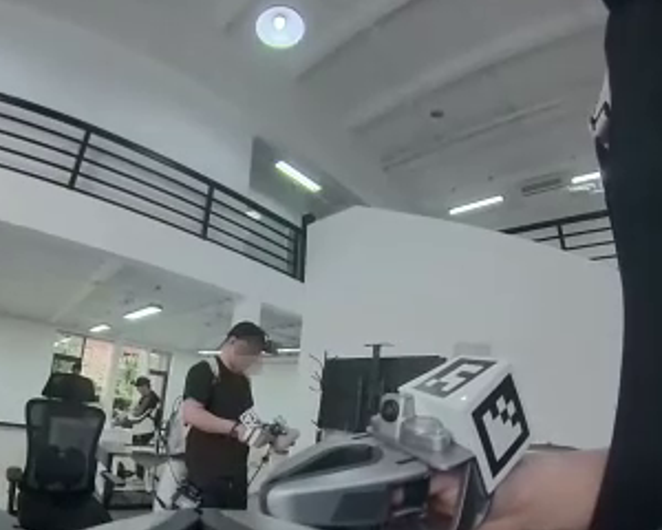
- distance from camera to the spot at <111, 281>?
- 148.4 in or so.
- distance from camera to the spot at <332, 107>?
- 218.6 in or so.
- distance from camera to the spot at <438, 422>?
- 9.7 in or so.
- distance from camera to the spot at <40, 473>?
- 45.2 in or so.
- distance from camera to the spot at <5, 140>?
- 82.7 in or so.
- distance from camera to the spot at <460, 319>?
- 125.0 in or so.
